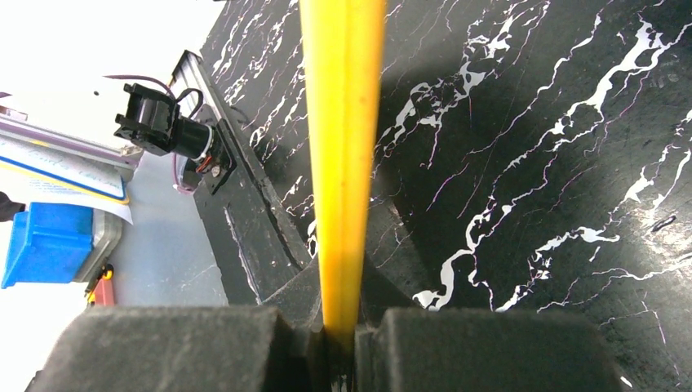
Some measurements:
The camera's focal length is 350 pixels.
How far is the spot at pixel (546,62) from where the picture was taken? approximately 0.275 meters
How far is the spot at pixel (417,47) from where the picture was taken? approximately 0.364 meters
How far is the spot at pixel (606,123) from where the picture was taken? approximately 0.239 meters
